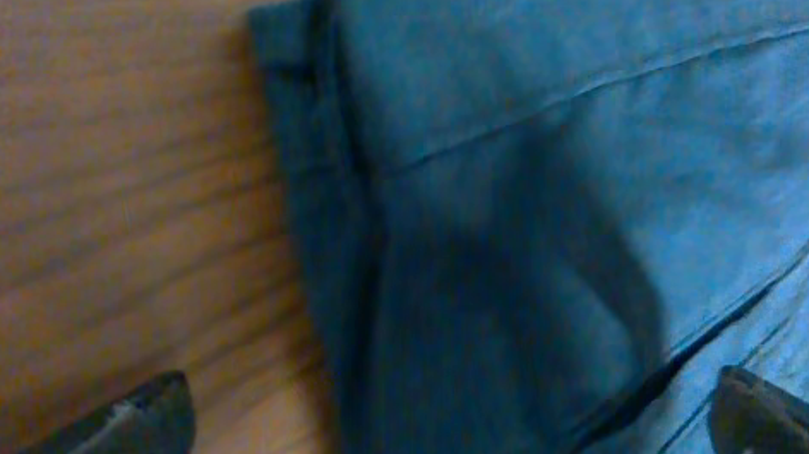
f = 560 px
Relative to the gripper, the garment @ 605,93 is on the right.
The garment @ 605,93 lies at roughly 0.172 meters from the camera.
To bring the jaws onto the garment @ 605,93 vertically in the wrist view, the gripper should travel 0.033 meters up.
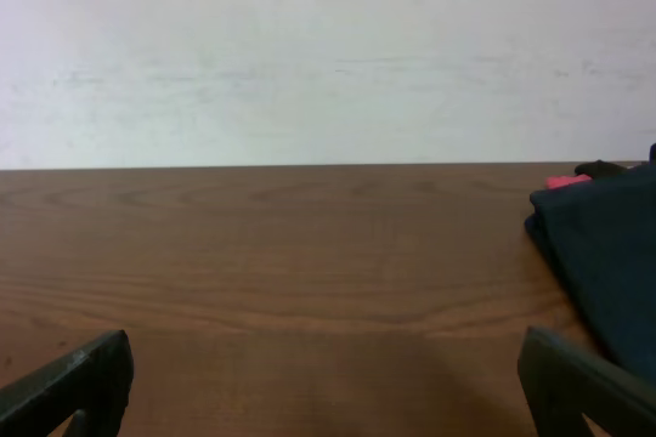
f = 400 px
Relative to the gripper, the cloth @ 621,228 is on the right.
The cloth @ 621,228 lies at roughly 0.343 meters from the camera.
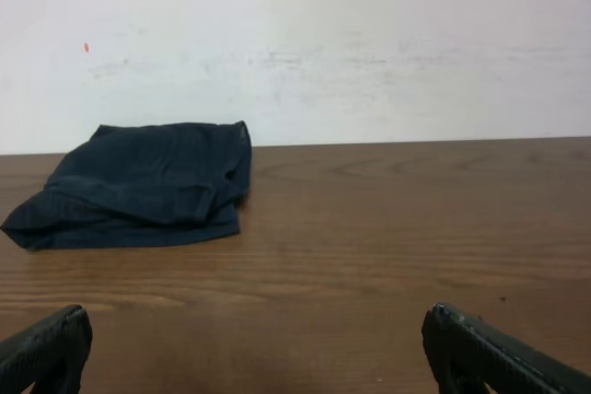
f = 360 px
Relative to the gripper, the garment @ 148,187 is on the left.
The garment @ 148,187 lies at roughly 0.407 meters from the camera.
